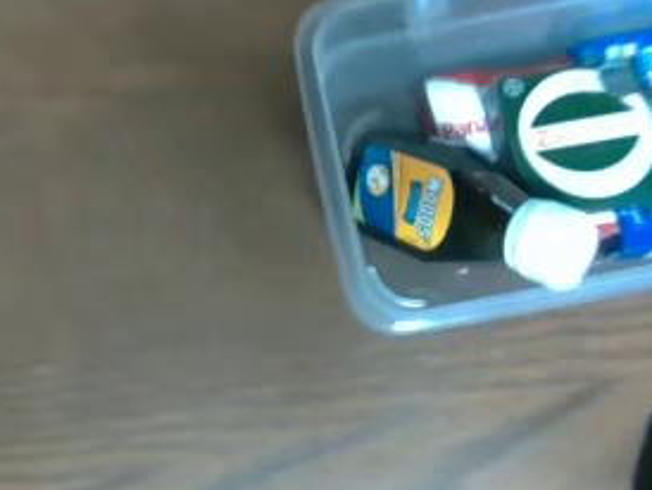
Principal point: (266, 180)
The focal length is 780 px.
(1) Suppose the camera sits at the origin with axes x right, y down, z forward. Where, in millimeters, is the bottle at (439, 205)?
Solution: (69, 10, 312)
